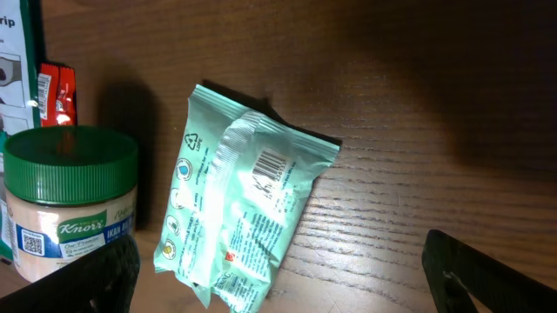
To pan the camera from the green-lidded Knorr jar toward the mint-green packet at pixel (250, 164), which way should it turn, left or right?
right
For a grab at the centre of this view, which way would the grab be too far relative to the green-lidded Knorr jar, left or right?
right
